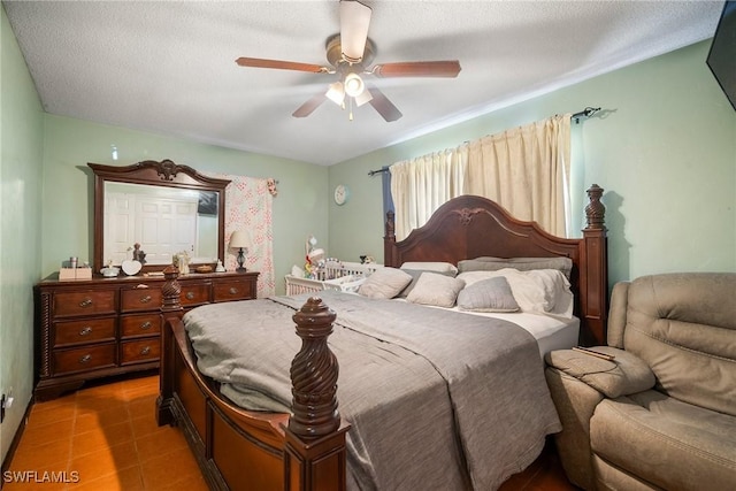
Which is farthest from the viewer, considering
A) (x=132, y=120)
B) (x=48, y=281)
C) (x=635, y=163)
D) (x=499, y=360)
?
(x=132, y=120)

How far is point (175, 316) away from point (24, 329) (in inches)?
45.9

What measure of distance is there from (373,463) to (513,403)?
815 millimetres

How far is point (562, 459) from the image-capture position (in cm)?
158

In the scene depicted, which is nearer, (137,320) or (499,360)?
(499,360)

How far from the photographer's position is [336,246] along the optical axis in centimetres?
482

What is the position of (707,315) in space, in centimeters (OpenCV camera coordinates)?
(175, 36, 163)

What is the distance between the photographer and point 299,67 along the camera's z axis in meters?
1.79

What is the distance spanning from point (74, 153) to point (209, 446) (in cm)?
324

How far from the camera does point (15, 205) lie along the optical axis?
193 centimetres

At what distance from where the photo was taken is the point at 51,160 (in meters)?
2.96

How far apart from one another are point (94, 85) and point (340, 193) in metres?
2.85

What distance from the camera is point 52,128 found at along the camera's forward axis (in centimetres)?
297

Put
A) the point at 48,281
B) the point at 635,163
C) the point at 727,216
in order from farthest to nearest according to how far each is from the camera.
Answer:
the point at 48,281, the point at 635,163, the point at 727,216

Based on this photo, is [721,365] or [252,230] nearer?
[721,365]

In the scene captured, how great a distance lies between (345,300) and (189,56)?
6.50ft

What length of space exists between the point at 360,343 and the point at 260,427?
1.78ft

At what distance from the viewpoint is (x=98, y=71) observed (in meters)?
2.28

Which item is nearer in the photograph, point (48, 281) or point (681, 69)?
point (681, 69)

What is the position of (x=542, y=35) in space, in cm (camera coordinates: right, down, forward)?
(105, -127, 190)

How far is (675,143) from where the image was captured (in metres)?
2.00

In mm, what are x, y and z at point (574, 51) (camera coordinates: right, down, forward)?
(1346, -1268, 2059)

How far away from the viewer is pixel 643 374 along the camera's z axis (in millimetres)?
1629
